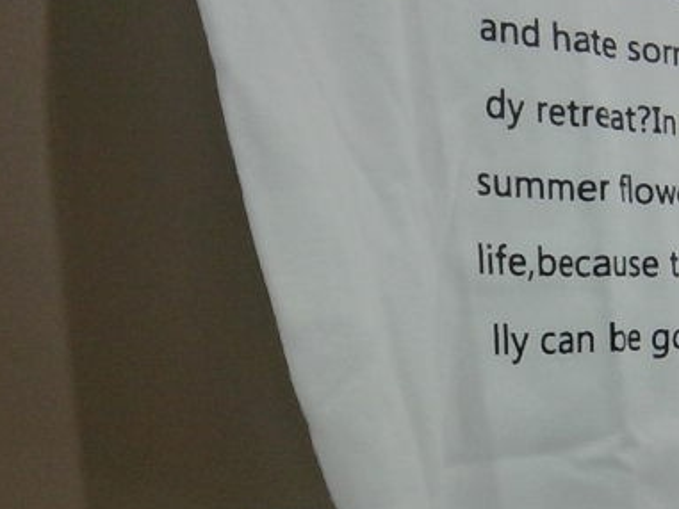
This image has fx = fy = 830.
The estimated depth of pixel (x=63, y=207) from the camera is 194 mm.
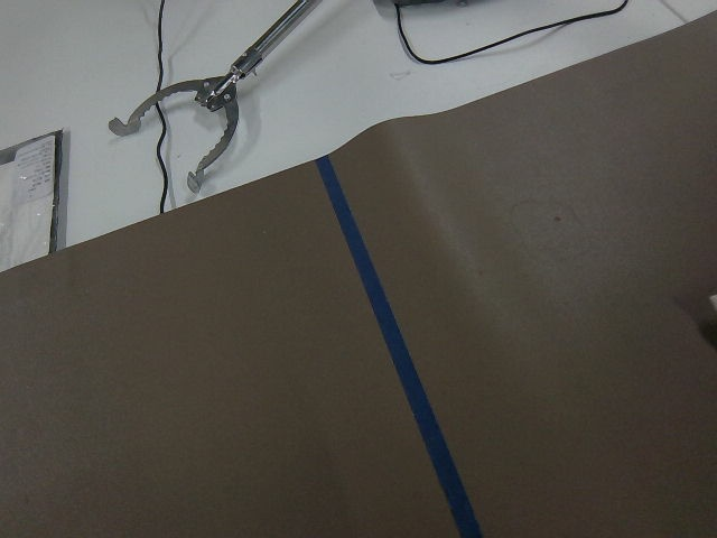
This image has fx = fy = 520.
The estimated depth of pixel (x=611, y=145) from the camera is 341 mm.
